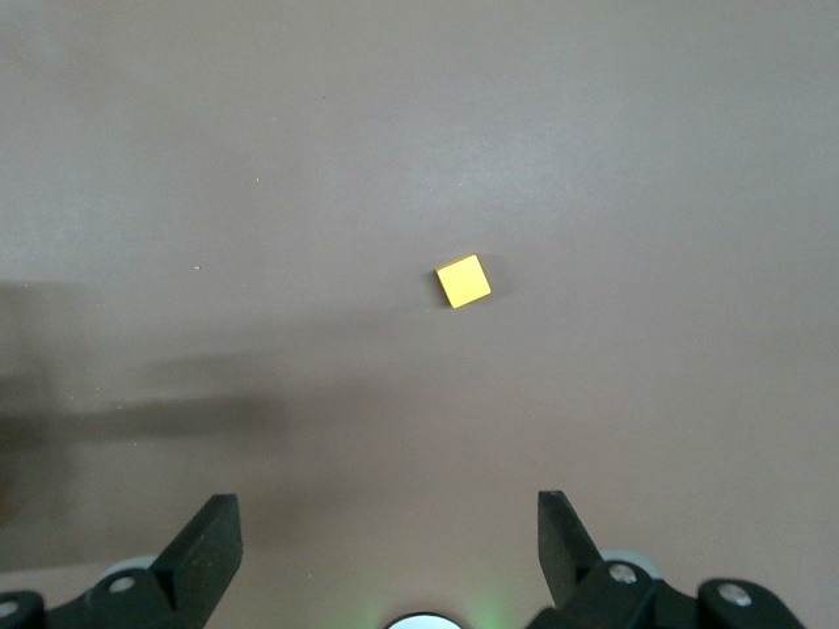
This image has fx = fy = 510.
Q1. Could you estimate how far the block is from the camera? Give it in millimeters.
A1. 616 mm

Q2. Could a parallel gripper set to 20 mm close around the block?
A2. nope

